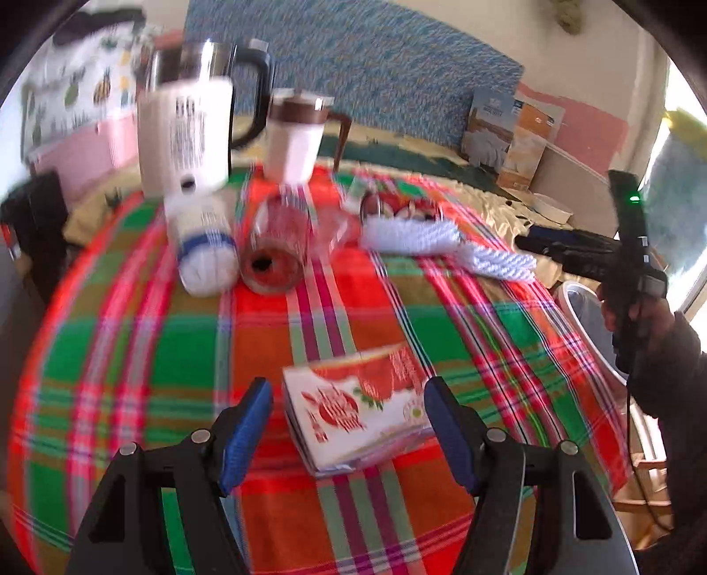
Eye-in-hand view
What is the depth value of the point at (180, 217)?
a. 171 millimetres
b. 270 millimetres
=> a.
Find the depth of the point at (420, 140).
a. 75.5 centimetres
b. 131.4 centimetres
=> b.
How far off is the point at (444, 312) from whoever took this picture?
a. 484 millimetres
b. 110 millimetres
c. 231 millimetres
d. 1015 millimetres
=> c.
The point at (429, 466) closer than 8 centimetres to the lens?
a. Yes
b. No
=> b.
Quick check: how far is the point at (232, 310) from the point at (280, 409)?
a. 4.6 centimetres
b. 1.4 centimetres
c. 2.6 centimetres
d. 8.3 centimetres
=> d.
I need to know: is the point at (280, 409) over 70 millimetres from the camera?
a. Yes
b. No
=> a.
